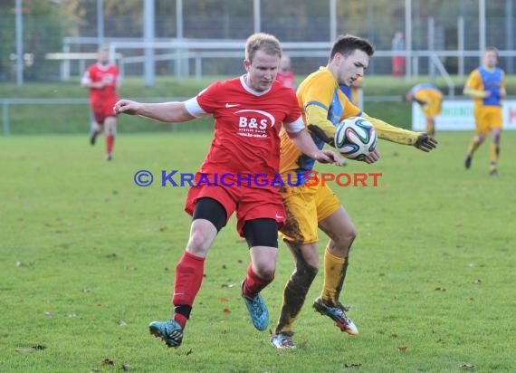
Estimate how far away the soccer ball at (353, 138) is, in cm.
1220.3
